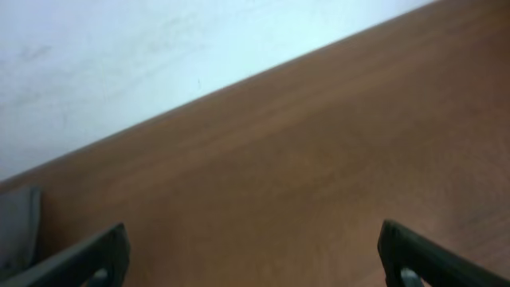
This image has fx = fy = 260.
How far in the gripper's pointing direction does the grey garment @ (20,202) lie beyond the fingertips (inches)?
Around 8.3 in forward.
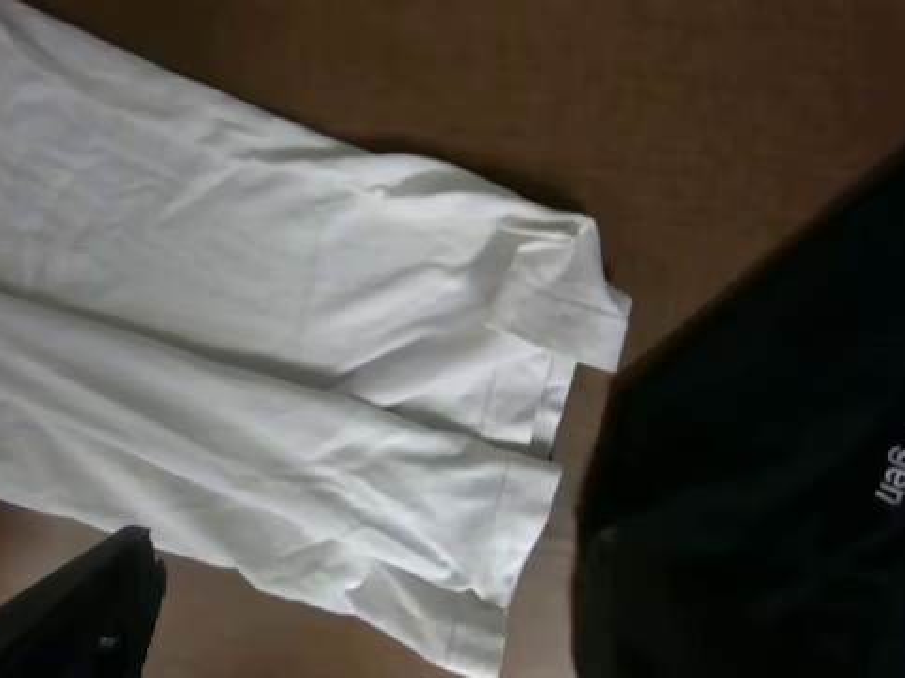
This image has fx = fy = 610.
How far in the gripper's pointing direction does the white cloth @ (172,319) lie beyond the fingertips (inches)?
Around 9.2 in forward.
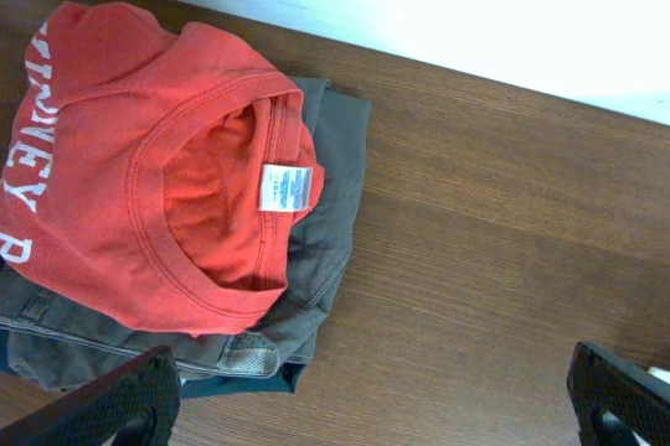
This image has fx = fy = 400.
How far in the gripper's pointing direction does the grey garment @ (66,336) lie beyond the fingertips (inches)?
Around 6.0 in forward.
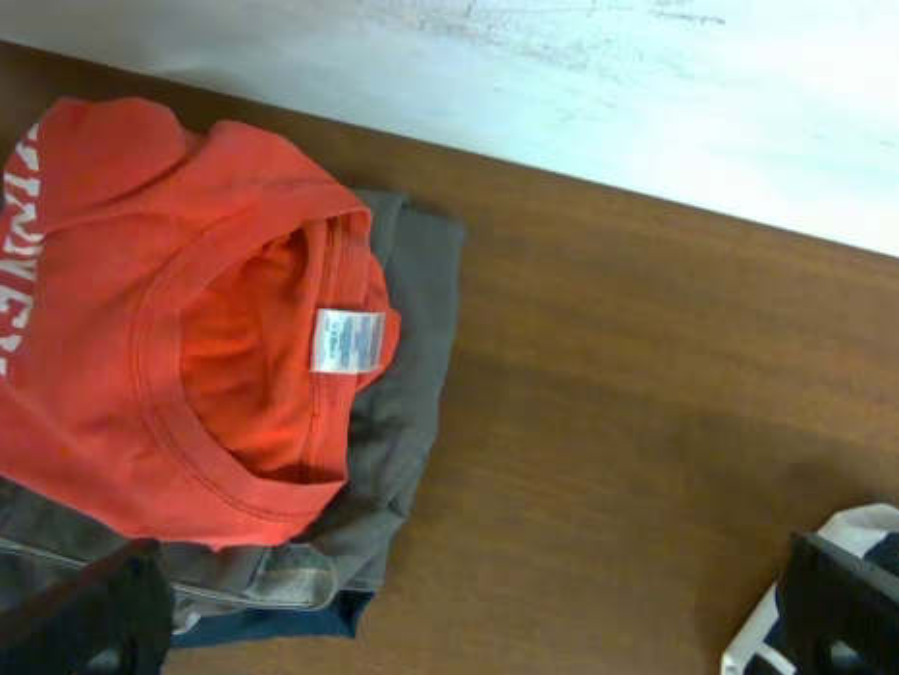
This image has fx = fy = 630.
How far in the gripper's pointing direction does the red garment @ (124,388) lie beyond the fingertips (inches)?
Around 7.9 in forward.
